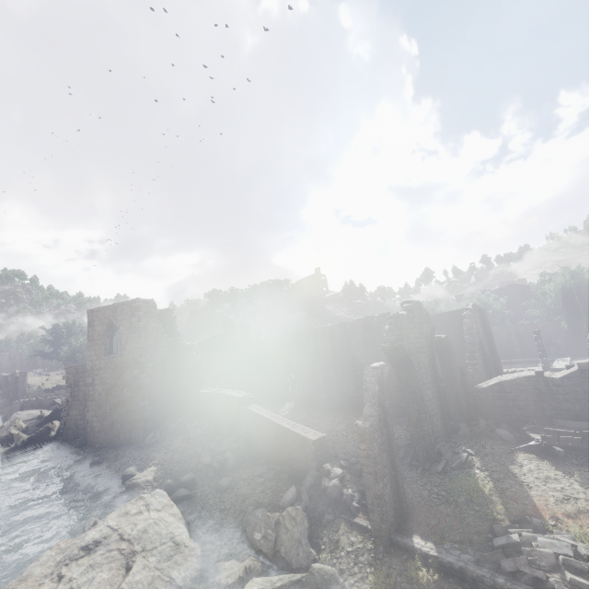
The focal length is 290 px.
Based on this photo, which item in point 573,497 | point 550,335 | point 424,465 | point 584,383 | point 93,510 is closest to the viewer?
point 573,497

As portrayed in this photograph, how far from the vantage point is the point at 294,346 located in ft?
93.9

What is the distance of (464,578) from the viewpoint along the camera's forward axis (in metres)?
8.29

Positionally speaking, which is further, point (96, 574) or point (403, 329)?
point (403, 329)

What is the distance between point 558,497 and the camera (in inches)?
406

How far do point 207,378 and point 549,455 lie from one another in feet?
81.4

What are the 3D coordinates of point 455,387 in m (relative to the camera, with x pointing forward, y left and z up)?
(17.94, -9.78, -5.69)

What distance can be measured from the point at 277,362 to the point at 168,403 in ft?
34.4

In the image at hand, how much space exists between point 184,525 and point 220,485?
2.75 meters

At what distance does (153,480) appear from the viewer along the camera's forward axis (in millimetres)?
17000

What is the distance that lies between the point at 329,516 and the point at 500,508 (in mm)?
6104

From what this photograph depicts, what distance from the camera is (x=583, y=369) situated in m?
14.8

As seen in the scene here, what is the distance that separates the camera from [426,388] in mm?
14766

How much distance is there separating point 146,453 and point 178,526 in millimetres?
10129

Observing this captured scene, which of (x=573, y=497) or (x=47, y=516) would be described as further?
(x=47, y=516)

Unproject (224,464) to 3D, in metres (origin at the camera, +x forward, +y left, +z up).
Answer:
(16.78, 4.01, -9.68)

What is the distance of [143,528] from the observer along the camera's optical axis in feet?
35.6

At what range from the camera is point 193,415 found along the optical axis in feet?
77.1

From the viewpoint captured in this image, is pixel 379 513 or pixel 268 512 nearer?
pixel 379 513

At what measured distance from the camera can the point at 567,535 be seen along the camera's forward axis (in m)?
8.45

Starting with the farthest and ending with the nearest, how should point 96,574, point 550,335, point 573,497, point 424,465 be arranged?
point 550,335
point 424,465
point 573,497
point 96,574

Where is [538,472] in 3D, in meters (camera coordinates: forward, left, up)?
(11.99, -9.95, -7.25)

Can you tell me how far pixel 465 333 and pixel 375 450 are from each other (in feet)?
53.5
